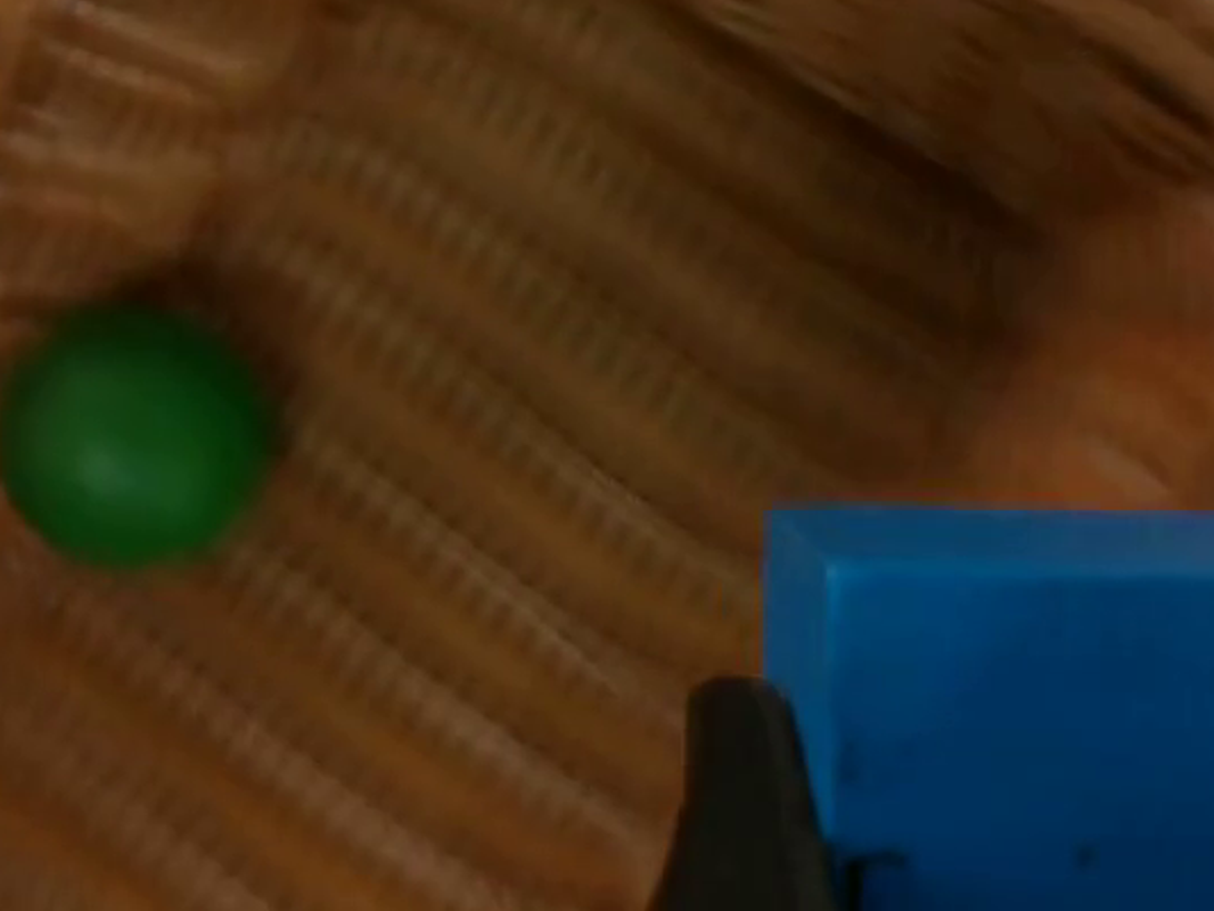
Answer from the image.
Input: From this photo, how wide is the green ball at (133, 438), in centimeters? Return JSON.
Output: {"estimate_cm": 4.1}
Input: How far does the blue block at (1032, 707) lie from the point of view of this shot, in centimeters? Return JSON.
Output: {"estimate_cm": 10.2}
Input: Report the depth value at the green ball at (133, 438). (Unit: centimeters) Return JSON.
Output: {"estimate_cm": 21.3}
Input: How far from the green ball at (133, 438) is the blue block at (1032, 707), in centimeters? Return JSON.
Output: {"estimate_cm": 15.0}
